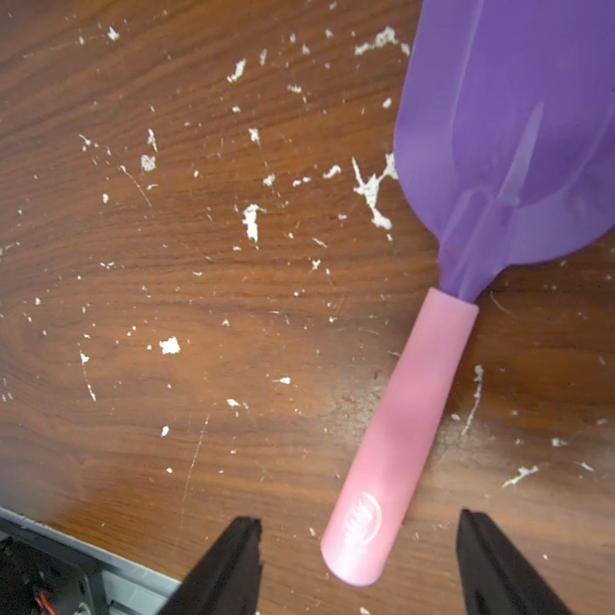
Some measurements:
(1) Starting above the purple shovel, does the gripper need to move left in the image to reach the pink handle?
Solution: Yes.
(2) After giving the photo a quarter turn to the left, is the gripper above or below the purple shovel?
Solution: Below.
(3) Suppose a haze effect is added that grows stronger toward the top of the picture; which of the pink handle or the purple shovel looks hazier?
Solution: The purple shovel.
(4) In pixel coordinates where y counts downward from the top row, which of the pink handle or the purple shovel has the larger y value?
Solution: The pink handle.
